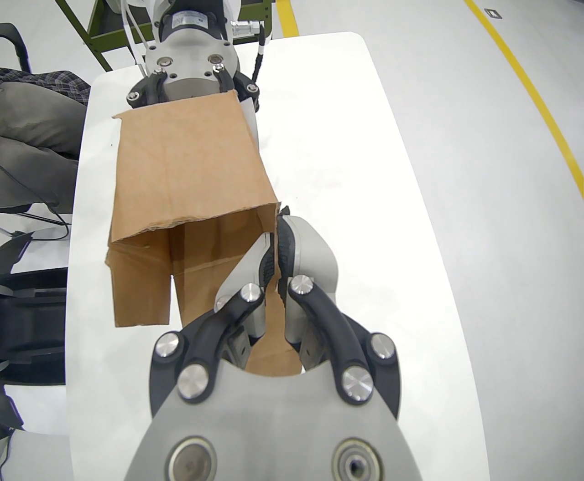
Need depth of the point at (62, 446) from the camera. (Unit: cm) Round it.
54 centimeters
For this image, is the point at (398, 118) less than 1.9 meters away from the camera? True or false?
true
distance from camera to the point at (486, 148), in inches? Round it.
43 inches
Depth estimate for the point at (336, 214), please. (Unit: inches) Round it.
14 inches
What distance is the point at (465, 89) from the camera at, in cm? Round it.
120 centimeters
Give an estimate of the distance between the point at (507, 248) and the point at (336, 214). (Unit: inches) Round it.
47 inches
